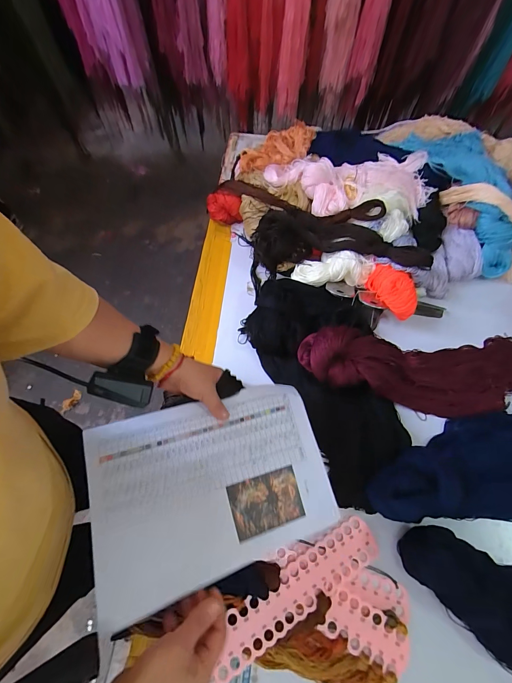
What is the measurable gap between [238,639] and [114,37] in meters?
1.82

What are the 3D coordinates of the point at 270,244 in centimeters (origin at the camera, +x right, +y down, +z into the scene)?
(2.9, -19.0, 59.5)

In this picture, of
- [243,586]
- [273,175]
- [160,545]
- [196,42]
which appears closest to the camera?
[160,545]

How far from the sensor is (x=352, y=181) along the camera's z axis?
600 millimetres

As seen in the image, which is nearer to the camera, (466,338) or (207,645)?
(207,645)

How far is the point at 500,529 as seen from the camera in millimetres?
448

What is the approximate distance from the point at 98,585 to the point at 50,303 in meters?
0.30

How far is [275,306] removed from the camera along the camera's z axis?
0.54 m

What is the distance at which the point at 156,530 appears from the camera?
36.8 centimetres

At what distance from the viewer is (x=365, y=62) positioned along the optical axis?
0.97 meters

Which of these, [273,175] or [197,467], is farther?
[273,175]

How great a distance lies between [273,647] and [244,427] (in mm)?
272

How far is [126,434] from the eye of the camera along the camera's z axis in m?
0.40

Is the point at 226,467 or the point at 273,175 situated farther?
the point at 273,175

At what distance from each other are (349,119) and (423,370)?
3.940ft

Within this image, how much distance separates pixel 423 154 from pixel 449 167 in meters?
0.06

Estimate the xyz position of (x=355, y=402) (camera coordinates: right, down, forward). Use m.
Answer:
(0.165, 0.101, 0.506)

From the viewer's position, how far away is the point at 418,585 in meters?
0.42

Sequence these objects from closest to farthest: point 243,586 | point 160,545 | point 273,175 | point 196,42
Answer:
point 160,545 → point 243,586 → point 273,175 → point 196,42

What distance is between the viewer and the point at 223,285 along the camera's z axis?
2.096 ft

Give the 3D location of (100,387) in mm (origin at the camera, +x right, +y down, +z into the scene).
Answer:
(-178, 52, 348)

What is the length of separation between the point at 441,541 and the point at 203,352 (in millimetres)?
442

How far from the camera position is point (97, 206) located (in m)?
1.60
